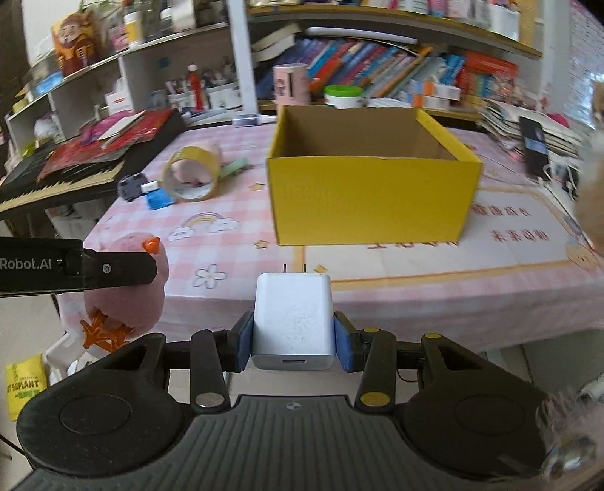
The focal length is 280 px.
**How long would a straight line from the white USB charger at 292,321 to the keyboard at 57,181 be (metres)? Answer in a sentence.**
The actual distance between the white USB charger at 292,321 and the keyboard at 57,181 is close to 0.883 metres.

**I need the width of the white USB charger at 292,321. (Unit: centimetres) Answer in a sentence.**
Measured across, the white USB charger at 292,321 comes to 3.5 centimetres.

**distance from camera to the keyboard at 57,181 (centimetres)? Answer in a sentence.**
In this image, the depth of the keyboard at 57,181 is roughly 60.6 centimetres.

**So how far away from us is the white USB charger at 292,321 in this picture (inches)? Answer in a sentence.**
From the lens, the white USB charger at 292,321 is about 4.7 inches away.

